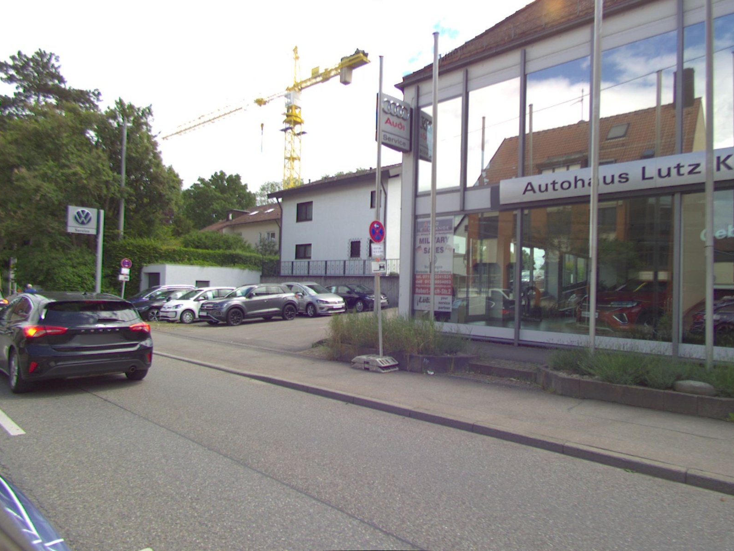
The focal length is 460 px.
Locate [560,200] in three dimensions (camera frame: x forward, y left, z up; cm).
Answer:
(916, -393, 147)

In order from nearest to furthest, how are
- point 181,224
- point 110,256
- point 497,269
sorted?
point 497,269, point 110,256, point 181,224

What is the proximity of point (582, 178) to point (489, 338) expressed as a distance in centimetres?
376

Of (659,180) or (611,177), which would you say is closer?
(659,180)

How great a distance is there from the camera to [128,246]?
29042 mm

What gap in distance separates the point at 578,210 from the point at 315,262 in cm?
2113

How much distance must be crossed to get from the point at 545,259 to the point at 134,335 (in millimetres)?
16929

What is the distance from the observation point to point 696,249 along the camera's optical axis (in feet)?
65.6

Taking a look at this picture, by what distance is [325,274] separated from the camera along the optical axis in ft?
98.8

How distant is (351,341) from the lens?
948cm

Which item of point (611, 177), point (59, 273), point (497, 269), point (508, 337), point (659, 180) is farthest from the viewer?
point (59, 273)

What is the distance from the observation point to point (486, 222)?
39.9ft

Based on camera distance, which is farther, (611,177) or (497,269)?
(497,269)

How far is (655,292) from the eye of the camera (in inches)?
319

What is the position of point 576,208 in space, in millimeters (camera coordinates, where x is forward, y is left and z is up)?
(11547, -5369, 1661)

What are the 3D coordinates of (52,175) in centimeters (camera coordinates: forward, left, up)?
(2627, 1769, 545)

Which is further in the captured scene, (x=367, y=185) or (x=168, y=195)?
(x=168, y=195)

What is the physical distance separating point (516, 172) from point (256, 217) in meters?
38.9

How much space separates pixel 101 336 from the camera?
664 cm

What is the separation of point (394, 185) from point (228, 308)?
13.5 meters

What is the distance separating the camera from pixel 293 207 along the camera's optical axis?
32681mm

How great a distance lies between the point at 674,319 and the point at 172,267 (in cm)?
2570

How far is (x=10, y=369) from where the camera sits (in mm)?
7446
